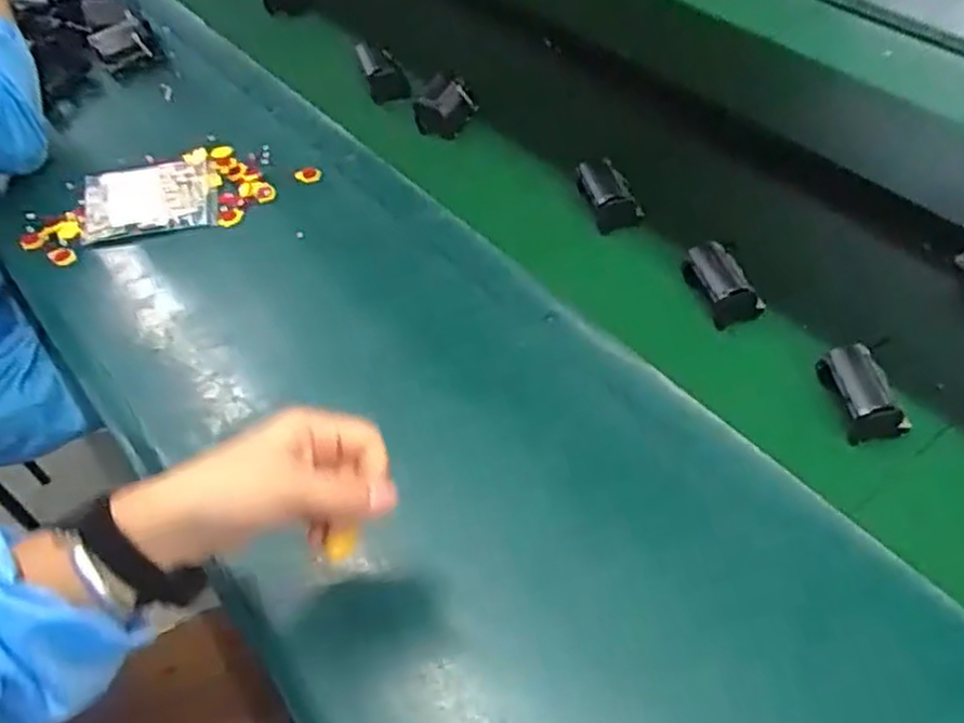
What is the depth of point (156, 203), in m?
0.751
